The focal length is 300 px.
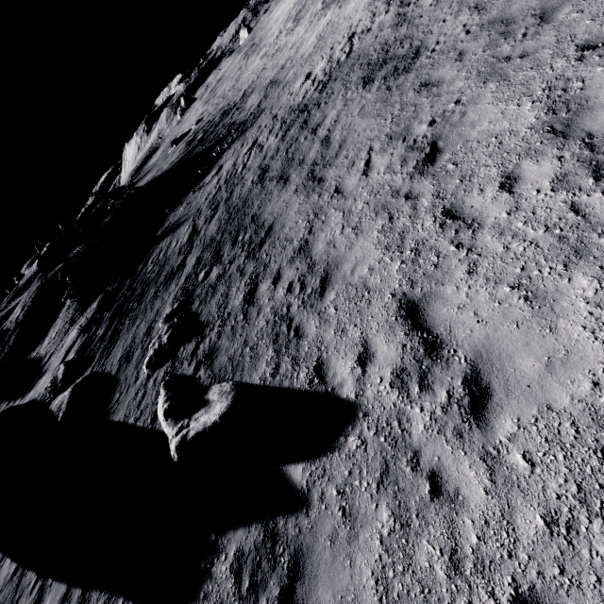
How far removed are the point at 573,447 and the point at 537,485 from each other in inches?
22.4

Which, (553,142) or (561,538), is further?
(553,142)

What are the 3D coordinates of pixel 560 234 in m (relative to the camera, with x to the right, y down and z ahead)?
(3.85, -1.01, 4.50)

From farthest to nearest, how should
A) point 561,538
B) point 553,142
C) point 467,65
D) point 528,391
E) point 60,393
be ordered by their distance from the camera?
1. point 60,393
2. point 467,65
3. point 553,142
4. point 528,391
5. point 561,538

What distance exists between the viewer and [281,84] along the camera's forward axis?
22250 mm

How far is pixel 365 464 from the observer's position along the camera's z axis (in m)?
4.66

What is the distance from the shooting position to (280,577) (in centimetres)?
458

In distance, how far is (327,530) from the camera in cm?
450

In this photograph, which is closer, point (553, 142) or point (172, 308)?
point (553, 142)

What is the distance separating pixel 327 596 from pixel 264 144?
17.7 m

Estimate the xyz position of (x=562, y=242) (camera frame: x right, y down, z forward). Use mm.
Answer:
(3814, -879, 4430)

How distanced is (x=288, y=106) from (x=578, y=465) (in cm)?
2006

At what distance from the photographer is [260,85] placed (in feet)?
94.7

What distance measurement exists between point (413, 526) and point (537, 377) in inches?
97.2

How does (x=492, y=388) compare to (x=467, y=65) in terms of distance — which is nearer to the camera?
(x=492, y=388)

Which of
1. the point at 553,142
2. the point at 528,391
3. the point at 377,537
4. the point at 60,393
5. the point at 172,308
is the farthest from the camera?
the point at 60,393

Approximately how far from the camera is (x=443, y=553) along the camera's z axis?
358 centimetres

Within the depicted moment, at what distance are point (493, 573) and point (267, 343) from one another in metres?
5.57

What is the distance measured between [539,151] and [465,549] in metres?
6.35

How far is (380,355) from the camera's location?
5457 millimetres

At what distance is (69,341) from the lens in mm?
18141

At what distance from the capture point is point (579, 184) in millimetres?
4672

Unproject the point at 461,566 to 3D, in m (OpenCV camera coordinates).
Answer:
(1.81, 3.00, 3.42)
